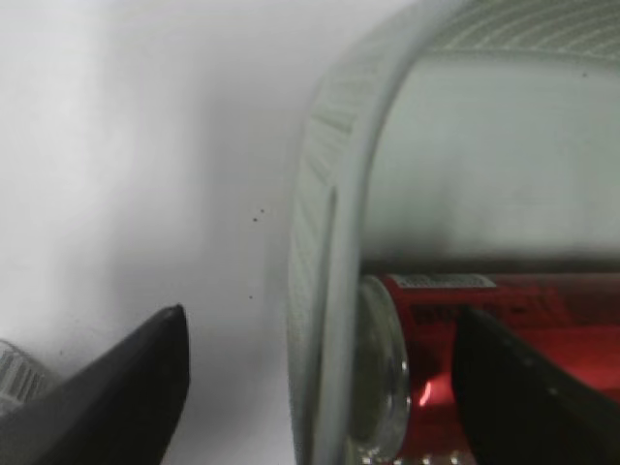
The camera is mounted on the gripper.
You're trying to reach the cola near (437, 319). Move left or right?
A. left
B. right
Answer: B
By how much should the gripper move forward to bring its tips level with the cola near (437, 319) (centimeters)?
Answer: 0.9 cm.
